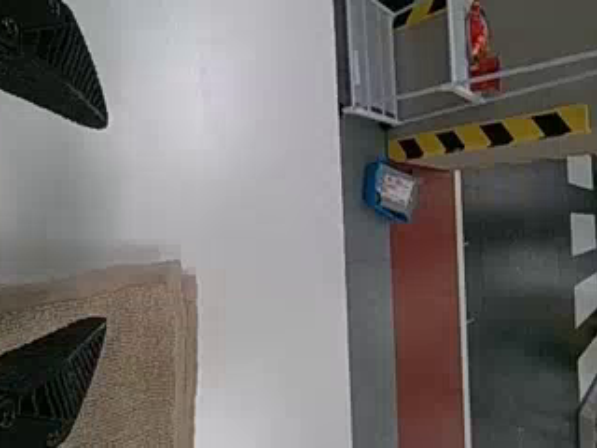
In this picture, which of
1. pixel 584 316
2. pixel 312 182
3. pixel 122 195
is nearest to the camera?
pixel 122 195

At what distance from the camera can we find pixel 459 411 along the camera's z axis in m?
2.63

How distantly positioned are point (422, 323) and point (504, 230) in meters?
1.59

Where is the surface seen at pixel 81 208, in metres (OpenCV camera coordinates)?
(-0.118, -0.009, 0.210)

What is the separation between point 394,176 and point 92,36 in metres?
1.75

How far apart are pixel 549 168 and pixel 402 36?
3593mm

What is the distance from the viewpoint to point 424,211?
2.36 metres

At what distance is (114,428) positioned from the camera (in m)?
0.21

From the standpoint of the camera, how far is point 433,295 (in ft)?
7.91

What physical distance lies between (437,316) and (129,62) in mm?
2458

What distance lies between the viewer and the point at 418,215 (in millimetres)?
2304

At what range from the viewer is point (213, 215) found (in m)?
0.27

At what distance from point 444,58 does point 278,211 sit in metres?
1.81

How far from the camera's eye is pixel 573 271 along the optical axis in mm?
5435

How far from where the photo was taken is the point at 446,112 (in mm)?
1818

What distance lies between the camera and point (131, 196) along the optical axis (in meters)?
0.23

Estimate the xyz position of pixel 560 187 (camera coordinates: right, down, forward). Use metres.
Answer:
(3.130, -0.437, 5.108)

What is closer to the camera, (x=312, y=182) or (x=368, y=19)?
(x=312, y=182)

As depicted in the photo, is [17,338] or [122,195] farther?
[122,195]

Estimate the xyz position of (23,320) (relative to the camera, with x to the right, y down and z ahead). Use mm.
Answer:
(-133, 47, 184)

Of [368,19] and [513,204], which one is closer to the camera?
[368,19]

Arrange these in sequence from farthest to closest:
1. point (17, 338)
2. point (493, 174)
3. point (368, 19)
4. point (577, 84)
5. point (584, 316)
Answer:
point (584, 316), point (493, 174), point (368, 19), point (577, 84), point (17, 338)

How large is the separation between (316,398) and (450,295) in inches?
96.19
